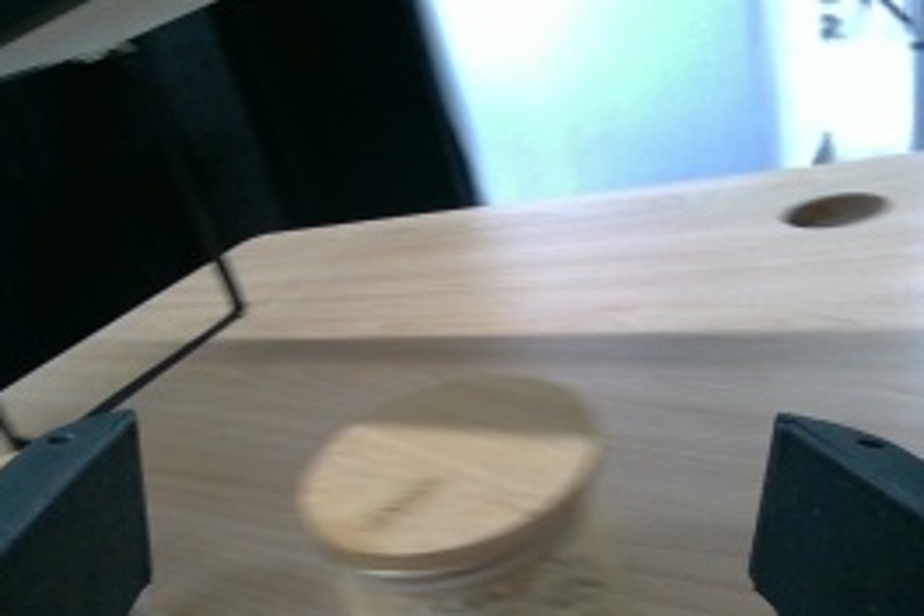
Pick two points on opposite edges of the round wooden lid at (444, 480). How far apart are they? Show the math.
True size ≈ 6.3 cm
Endpoints: (320, 536), (589, 416)
Apparent size = √((589 − 320)² + (536 − 416)²) = 295 px
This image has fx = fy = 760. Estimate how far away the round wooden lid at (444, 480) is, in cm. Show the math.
Distance from the camera = focal length × true size ÷ apparent size = 760 × 6.3 ÷ 295 = 16.2 cm
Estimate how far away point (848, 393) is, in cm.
27.5
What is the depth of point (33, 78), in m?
1.335
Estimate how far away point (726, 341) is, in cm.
33.3
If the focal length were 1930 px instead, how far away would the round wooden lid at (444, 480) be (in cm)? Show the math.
Distance from the camera = focal length × true size ÷ apparent size = 1930 × 6.3 ÷ 295 = 41.2 cm
